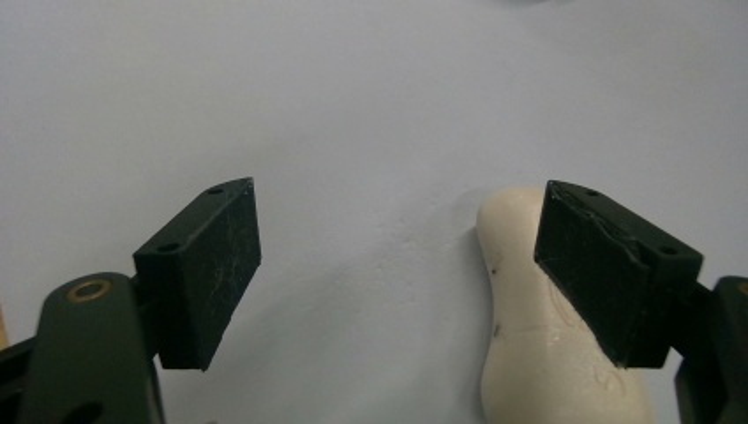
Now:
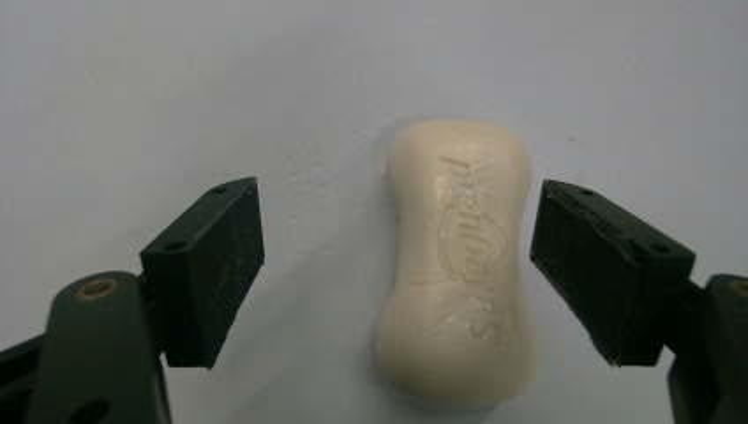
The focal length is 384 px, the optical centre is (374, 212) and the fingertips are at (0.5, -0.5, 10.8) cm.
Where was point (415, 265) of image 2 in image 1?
[526, 312]
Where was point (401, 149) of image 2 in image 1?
[495, 205]
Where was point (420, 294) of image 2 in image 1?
[539, 338]
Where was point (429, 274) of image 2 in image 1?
[545, 319]
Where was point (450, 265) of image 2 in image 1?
[564, 312]
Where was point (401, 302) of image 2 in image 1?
[515, 348]
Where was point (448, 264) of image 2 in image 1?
[562, 310]
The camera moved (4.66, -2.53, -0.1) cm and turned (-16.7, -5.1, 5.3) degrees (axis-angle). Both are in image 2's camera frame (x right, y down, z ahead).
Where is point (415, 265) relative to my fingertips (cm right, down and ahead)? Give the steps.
In image 1: (526, 312)
Lens distortion: small
With the camera's turn undone = (526, 312) rotated by (16.7, 5.1, -5.3) degrees = (566, 184)
Disparity in x = 566 - 415 = 151 px
Pixels from centre = 566 - 374 = 192 px
Depth = (focal length · move right - pixels from centre · move ahead) / disparity = (384 · 4.66 - 192 · (-0.1)) / 151 = (1789.44 - (-19.2)) / 151 = 1808.64 / 151 = 12.0 cm
Right of the camera = (x - centre x) · depth / focal length = (415 - 374) · 12.0 / 384 = 1.3 cm
Down from the camera = (y - centre y) · depth / focal length = (265 - 212) · 12.0 / 384 = 1.7 cm
Offset = (right, down, depth) - fingertips = (1.3, 1.7, 12.0) - (0.5, -0.5, 10.8) = (0.8, 2.2, 1.2) cm
If I closed now, would that point be between the fingertips? no
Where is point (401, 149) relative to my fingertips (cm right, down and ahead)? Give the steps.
In image 1: (495, 205)
Lens distortion: small
With the camera's turn undone = (495, 205) rotated by (16.7, 5.1, -5.3) degrees = (535, 73)
Disparity in x = 535 - 401 = 134 px
Pixels from centre = 535 - 374 = 161 px
Depth = (focal length · move right - pixels from centre · move ahead) / disparity = (384 · 4.66 - 161 · (-0.1)) / 134 = (1789.44 - (-16.1)) / 134 = 1805.54 / 134 = 13.5 cm
Right of the camera = (x - centre x) · depth / focal length = (401 - 374) · 13.5 / 384 = 0.9 cm
Down from the camera = (y - centre y) · depth / focal length = (149 - 212) · 13.5 / 384 = -2.2 cm
Offset = (right, down, depth) - fingertips = (0.9, -2.2, 13.5) - (0.5, -0.5, 10.8) = (0.4, -1.7, 2.7) cm
If I closed now, would that point be between the fingertips? no
